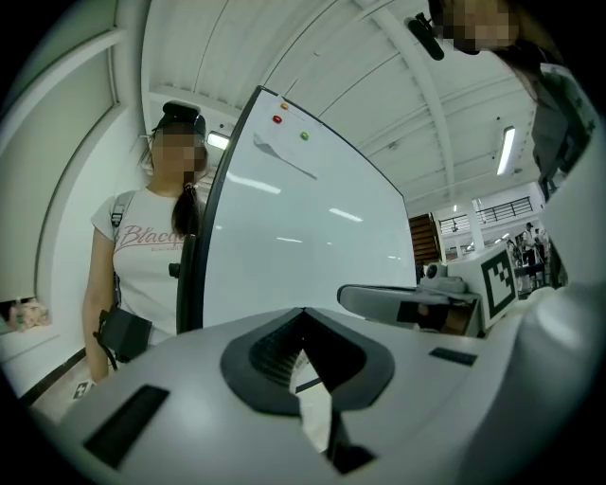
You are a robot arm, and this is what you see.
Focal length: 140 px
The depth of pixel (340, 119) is 50.9 inches.
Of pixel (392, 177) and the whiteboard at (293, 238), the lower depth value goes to the whiteboard at (293, 238).
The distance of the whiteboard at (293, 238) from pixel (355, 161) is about 20.0 inches.
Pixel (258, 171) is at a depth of 11.2 inches.
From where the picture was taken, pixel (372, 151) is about 64.1 inches away.
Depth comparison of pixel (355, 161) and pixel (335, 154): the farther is pixel (355, 161).
